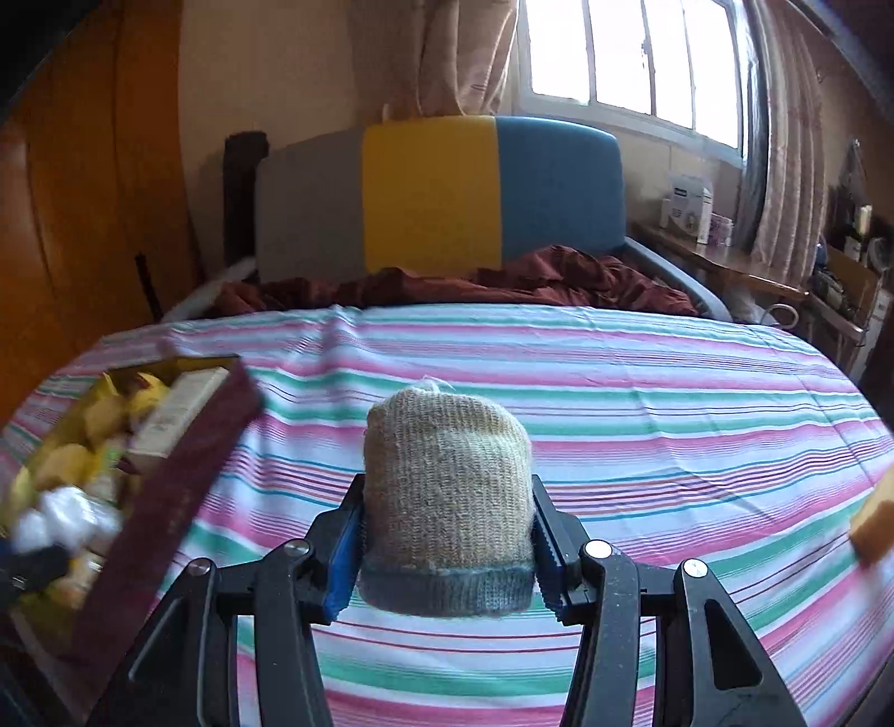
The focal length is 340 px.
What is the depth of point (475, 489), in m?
0.088
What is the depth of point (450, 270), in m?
0.903
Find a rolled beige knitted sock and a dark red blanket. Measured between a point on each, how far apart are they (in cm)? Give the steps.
Rolled beige knitted sock: pixel (447, 492), depth ≈ 8.8 cm
Dark red blanket: pixel (503, 280), depth ≈ 56.3 cm
Offset in the image plane ≈ 23.9 cm
Depth offset = 56.3 - 8.8 = 47.5 cm
Distance = √(offset in the image plane² + depth offset²) = √(23.9² + 47.5²) = 53.2 cm
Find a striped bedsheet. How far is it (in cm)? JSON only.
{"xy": [615, 403], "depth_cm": 27.6}
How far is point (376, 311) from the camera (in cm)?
43.4
